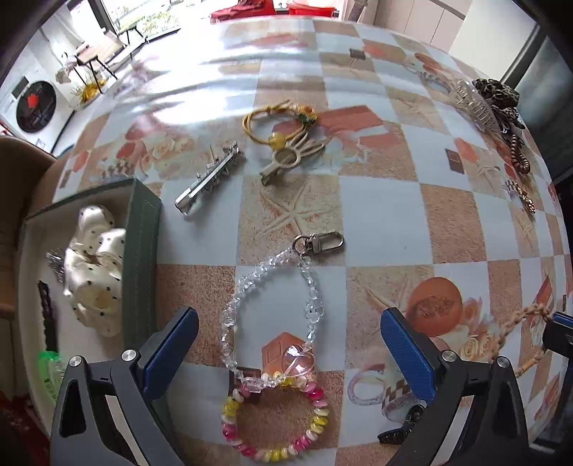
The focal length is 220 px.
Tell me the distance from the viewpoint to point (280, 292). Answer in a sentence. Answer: Point (280, 292) lies at roughly 5.0 inches from the camera.
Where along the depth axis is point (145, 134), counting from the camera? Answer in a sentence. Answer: From where the picture was taken, point (145, 134) is about 6.4 inches away.
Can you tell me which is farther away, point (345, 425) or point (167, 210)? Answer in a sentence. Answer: Ranking point (345, 425) and point (167, 210) by depth, the farther comes out as point (167, 210).
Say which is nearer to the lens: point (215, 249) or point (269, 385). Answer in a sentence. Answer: From the camera's viewpoint, the closer of point (215, 249) and point (269, 385) is point (269, 385).
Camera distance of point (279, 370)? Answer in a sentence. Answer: From where the picture was taken, point (279, 370) is about 4.6 inches away.
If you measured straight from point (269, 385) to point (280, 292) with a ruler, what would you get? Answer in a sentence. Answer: The segment joining point (269, 385) and point (280, 292) has a length of 2.2 inches.
